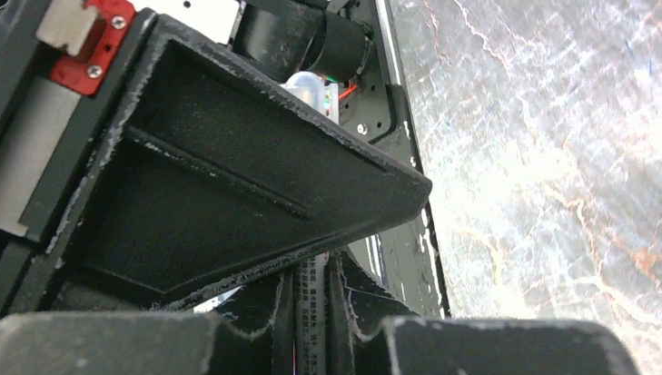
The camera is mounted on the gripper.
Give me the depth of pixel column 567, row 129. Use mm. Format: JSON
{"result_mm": 259}
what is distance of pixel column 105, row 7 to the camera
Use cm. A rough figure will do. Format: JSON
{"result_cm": 7}
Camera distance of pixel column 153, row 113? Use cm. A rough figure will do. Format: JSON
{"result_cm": 8}
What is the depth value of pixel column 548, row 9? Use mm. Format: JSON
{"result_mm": 275}
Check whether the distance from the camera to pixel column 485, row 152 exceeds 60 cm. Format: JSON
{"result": false}
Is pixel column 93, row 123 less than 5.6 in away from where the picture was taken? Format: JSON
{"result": true}
